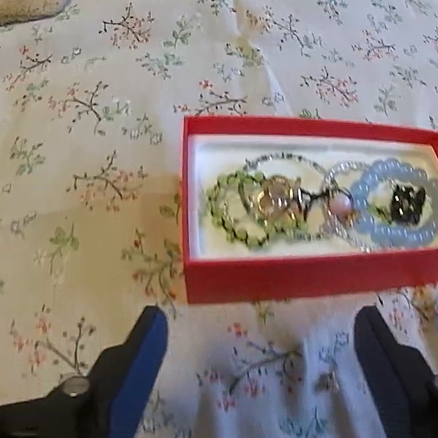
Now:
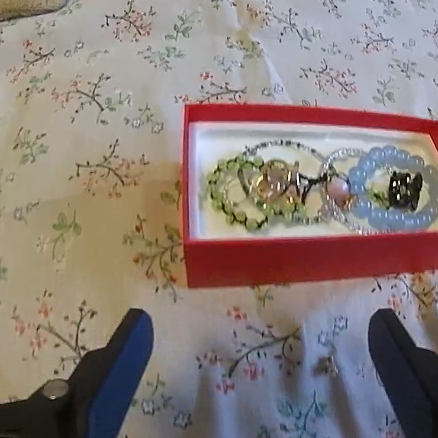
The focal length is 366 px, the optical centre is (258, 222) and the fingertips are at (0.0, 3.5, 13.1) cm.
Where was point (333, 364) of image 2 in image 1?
[334, 380]
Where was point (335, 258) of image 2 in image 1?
[337, 275]
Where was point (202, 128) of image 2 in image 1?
[201, 141]
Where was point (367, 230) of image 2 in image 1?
[369, 247]
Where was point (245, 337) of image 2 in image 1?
[246, 354]
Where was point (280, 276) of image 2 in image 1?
[281, 293]
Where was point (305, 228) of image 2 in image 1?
[306, 246]
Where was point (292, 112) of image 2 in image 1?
[294, 124]
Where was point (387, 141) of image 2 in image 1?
[390, 153]
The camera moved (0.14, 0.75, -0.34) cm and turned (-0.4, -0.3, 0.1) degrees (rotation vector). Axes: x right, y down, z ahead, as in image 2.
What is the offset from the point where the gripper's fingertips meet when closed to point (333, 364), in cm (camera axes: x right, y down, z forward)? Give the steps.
Match in image 1: (334, 380)
Lens distortion: too large to triangulate
Depth by eye ≈ 19.5 cm
Right of the camera ≈ 4.3 cm
Down from the camera ≈ 8.2 cm
Offset = (right, down, depth) − fingertips = (4.3, 8.2, 19.5) − (0.0, 3.5, 13.1) = (4.3, 4.7, 6.4) cm
Between the fingers? no
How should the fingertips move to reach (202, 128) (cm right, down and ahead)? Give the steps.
Match in image 1: (201, 141)
Lens distortion: too large to triangulate
Depth by eye ≈ 21.3 cm
Right of the camera ≈ -3.4 cm
Down from the camera ≈ -5.6 cm
Offset = (right, down, depth) − fingertips = (-3.4, -5.6, 21.3) − (0.0, 3.5, 13.1) = (-3.4, -9.1, 8.2) cm
Between the fingers? no
